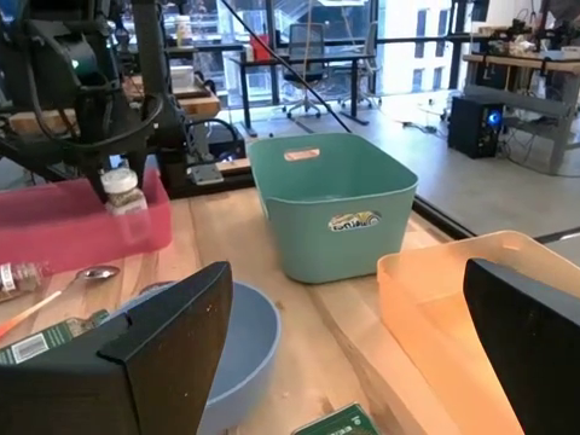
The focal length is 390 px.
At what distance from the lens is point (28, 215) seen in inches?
25.58

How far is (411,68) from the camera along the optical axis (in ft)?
16.134

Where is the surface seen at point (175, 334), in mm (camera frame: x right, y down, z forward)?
(-21, 21, 74)

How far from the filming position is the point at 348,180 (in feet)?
2.202

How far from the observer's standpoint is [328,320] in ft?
1.391

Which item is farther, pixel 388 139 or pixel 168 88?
pixel 388 139

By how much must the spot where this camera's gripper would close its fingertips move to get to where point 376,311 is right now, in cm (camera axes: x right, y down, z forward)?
(7.7, 8.6, 32.5)

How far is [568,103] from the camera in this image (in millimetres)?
2975

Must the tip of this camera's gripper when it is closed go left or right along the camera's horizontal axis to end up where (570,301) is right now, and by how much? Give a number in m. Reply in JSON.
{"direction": "right", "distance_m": 0.038}

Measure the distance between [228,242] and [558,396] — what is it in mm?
540

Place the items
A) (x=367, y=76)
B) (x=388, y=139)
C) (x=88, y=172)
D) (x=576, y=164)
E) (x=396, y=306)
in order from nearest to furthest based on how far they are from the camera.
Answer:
(x=396, y=306) < (x=88, y=172) < (x=576, y=164) < (x=388, y=139) < (x=367, y=76)

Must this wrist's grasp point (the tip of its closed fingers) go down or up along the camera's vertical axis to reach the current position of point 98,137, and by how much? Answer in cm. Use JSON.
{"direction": "up", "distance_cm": 11.3}

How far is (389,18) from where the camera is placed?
471.6cm

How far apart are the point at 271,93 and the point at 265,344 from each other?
199.57 inches

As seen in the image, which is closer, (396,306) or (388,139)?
(396,306)

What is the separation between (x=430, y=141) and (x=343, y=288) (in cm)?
395.4

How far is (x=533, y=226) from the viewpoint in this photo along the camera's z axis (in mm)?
2333

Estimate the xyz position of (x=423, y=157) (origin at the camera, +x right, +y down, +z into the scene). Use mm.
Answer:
(1259, -563, 3624)

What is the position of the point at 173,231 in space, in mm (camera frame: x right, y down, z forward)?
(-181, 22, 634)

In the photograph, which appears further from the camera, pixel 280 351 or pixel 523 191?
pixel 523 191

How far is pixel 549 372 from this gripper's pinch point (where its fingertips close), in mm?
49

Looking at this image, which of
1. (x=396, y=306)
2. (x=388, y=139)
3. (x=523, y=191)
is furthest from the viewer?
(x=388, y=139)

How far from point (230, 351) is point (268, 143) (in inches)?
14.60

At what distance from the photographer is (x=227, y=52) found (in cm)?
457.6

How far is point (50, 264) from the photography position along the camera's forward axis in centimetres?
51.9

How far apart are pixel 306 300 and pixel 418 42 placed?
203.49 inches

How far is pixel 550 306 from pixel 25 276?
0.547 m
